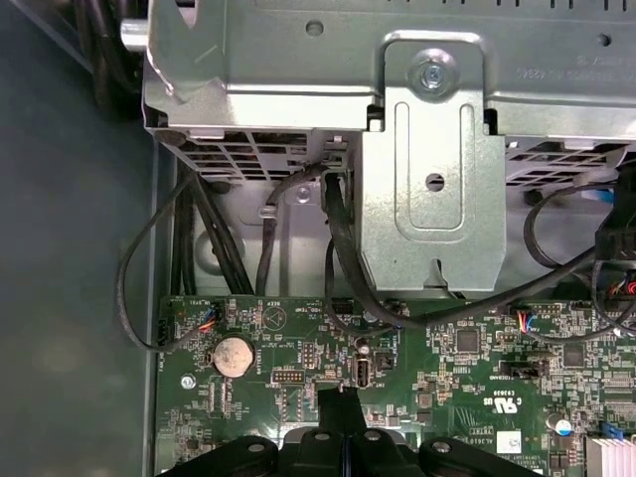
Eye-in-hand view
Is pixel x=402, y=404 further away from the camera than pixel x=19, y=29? Yes
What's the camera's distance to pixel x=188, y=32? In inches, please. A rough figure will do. That's 4 inches.
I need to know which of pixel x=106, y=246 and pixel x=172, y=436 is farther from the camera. Pixel x=172, y=436 is the more distant one.
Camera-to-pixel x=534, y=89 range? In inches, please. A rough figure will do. Somewhere near 5 inches.
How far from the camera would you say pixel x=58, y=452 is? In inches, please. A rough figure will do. About 5 inches.
